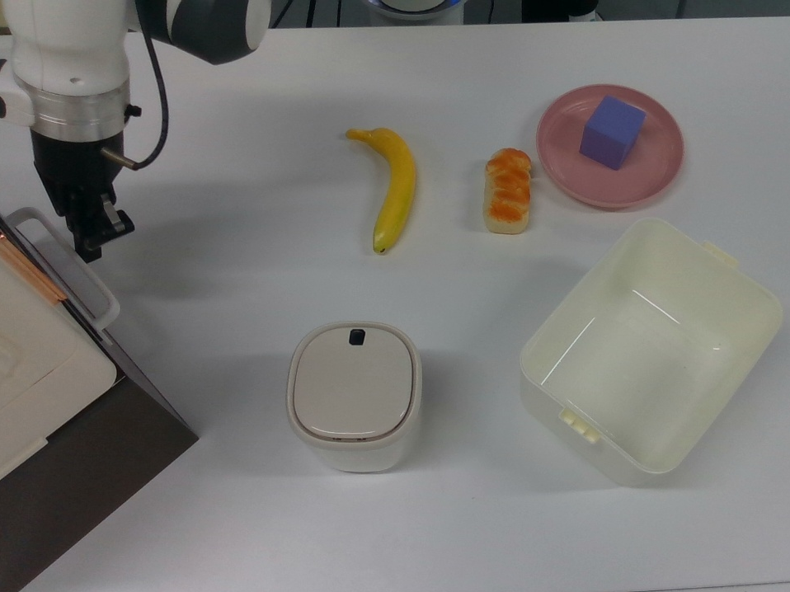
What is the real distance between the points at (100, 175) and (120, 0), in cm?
16.7
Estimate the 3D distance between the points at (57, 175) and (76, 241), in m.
0.118
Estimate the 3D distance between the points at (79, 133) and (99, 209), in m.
0.091
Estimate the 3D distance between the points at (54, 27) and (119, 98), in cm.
8.4
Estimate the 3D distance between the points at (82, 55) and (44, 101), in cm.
5.4
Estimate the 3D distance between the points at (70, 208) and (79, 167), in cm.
7.5
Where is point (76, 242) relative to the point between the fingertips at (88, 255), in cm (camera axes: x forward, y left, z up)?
-2.3, 0.1, 1.1
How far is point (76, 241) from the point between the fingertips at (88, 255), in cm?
2.7
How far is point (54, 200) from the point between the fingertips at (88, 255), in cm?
6.7
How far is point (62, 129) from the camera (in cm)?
60.2
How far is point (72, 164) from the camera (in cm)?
63.7
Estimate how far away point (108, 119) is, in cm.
61.6
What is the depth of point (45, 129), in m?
0.603
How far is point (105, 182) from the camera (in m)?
0.667
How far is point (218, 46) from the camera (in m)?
0.620
